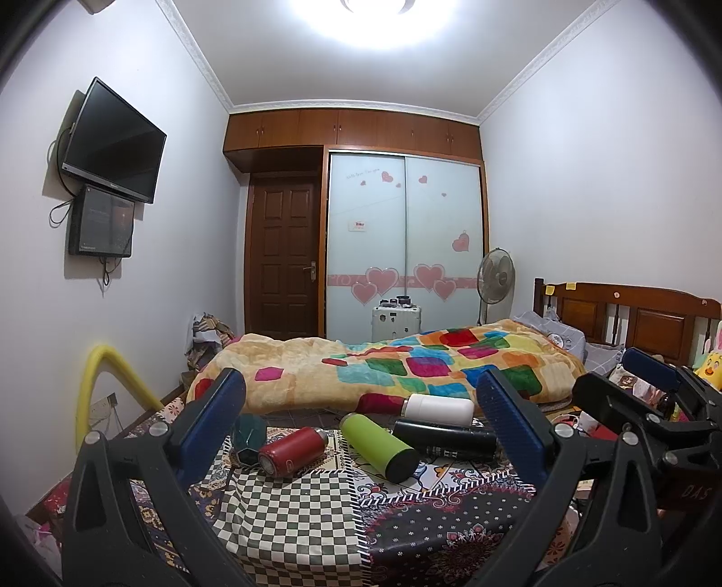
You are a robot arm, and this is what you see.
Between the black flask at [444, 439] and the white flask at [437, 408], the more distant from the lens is the white flask.
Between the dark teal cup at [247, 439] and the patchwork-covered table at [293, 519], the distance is 16.8 cm.
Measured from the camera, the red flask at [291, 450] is 37.8 cm away.
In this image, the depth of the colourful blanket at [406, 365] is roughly 99.9 cm.
